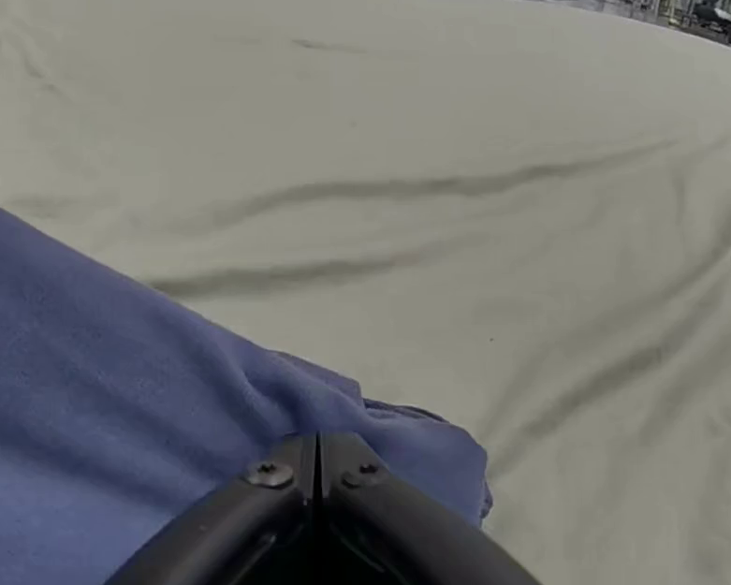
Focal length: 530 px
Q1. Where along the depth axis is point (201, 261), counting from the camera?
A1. Roughly 20.1 centimetres

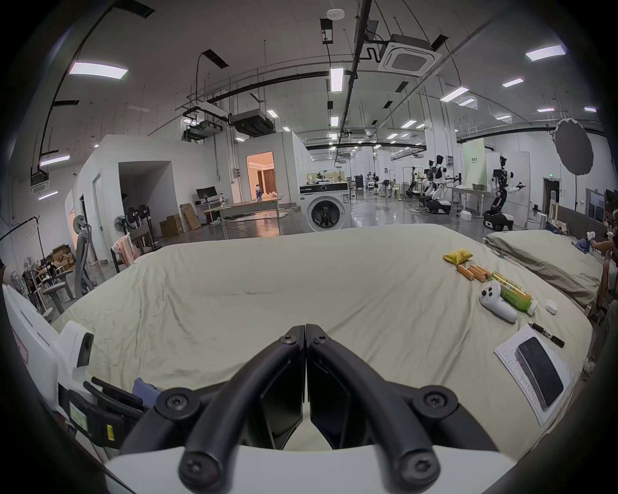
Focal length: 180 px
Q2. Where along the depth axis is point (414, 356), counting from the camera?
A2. Roughly 25.3 centimetres

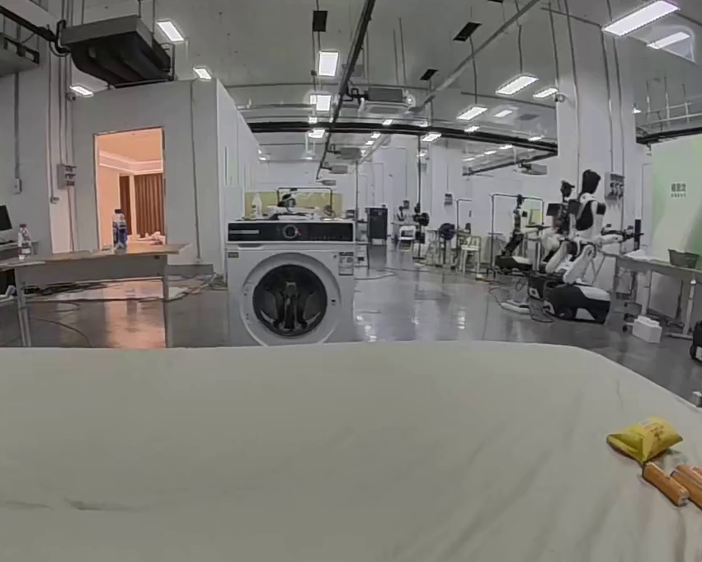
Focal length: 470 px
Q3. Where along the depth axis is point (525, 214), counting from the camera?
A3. Roughly 799.0 centimetres

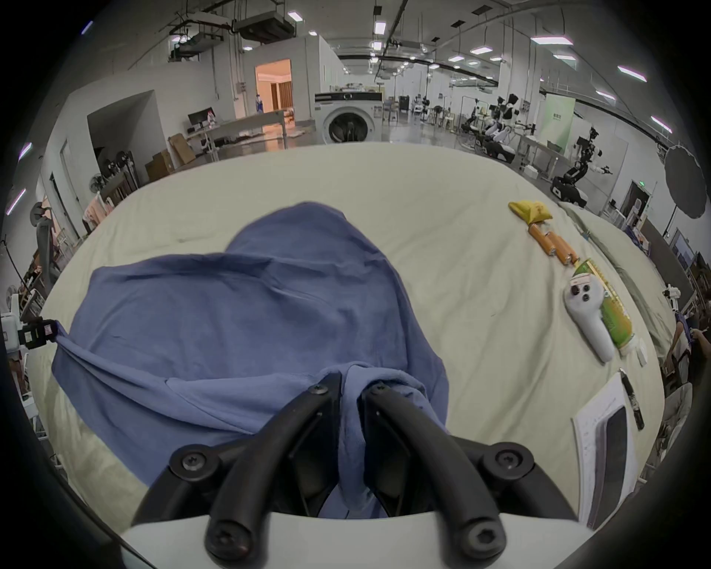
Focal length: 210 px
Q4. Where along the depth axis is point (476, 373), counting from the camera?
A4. Roughly 16.2 centimetres

